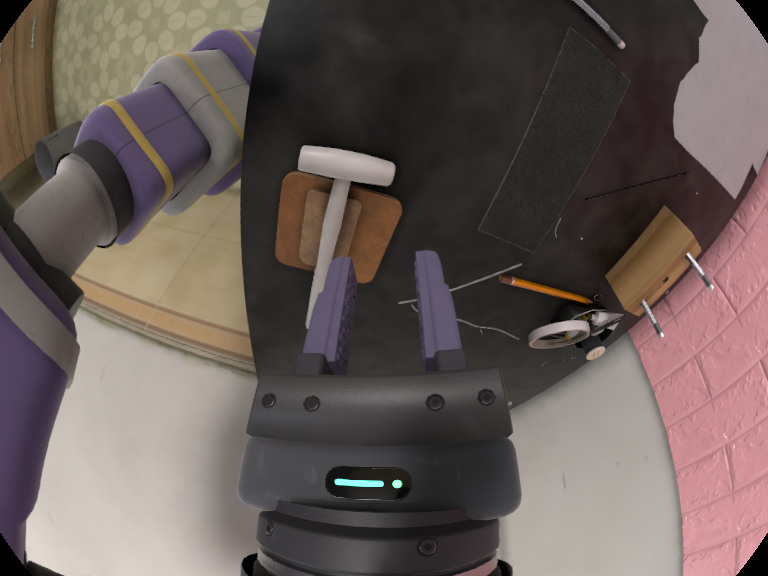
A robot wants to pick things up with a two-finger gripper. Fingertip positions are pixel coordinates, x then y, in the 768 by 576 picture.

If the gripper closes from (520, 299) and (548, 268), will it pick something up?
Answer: Yes

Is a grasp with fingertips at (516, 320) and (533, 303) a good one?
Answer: No

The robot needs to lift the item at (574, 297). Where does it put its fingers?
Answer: [[544, 300], [562, 280]]

